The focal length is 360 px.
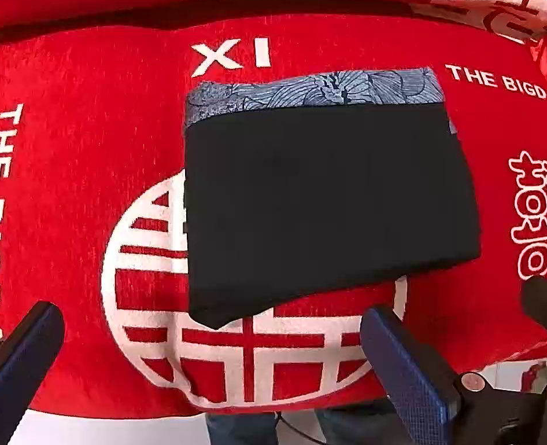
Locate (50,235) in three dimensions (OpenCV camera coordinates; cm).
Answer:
(-22.7, 1.7, 31.6)

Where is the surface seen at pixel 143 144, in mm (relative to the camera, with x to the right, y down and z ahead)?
(-141, -86, 367)

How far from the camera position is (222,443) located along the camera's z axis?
1.659 feet

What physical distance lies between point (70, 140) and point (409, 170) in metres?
0.351

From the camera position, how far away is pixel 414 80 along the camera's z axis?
31.4 centimetres

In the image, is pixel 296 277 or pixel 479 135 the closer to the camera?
pixel 296 277

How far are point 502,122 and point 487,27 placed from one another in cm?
22.3

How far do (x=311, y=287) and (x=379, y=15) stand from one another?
1.303 feet

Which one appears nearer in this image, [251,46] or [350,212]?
[350,212]

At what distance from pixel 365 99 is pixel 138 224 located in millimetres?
253

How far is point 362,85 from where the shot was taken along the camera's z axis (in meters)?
0.311

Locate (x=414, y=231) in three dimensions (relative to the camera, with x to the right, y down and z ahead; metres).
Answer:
(0.123, 0.009, 0.296)

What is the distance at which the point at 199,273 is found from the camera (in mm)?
284

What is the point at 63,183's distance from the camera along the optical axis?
330 mm

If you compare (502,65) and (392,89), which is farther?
(502,65)

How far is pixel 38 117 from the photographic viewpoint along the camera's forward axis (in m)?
0.340

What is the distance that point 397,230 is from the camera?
295mm

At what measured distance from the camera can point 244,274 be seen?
28.2cm

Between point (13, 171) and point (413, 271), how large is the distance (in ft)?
1.388

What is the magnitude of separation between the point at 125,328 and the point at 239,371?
0.122 m

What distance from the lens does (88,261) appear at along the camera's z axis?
322 mm
